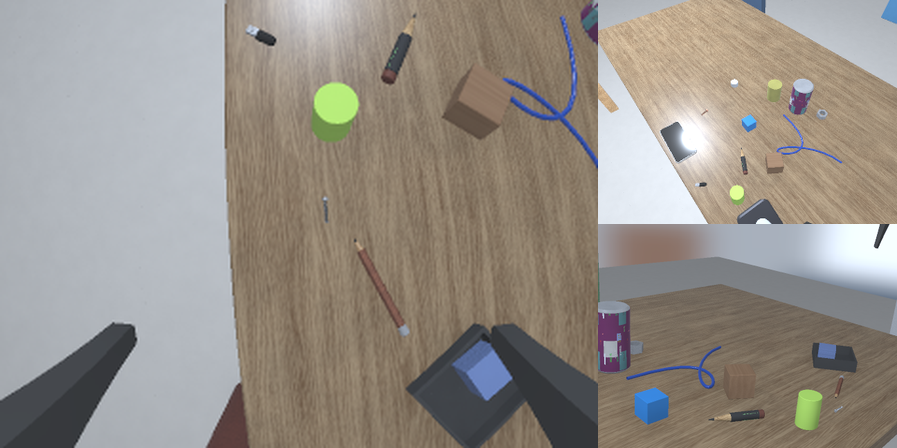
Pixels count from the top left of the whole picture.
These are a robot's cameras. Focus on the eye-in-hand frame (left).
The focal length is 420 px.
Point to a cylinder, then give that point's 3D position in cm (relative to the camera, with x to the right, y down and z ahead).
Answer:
(333,111), at (2.8, -9.0, 32.9)

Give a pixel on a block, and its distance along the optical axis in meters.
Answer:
[482,370], 0.322 meters

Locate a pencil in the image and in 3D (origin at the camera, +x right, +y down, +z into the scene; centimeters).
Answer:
[381,288], at (7.1, 5.7, 35.9)

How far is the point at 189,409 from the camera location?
3.731 feet

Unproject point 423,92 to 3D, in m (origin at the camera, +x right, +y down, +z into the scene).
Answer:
(0.122, -0.127, 0.386)

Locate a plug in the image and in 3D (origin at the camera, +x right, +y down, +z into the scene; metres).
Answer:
(261, 35), at (-0.037, -0.180, 0.377)

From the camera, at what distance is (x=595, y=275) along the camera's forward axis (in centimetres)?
37.0

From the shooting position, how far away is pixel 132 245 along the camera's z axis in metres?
1.18

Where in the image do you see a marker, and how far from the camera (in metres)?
(398, 54), 0.375 metres

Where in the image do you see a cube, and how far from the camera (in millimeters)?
(478, 101), 339 millimeters

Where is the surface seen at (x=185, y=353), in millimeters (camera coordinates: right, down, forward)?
(-323, 377, 1154)

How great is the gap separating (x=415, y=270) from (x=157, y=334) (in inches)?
38.68

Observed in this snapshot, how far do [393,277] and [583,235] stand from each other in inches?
8.43

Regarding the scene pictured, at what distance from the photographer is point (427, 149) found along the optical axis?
38.0 centimetres

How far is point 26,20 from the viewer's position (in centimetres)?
125.4

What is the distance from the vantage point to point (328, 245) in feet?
1.21

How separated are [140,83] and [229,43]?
988mm

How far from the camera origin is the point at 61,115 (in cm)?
121.8

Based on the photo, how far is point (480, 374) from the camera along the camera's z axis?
0.32 metres
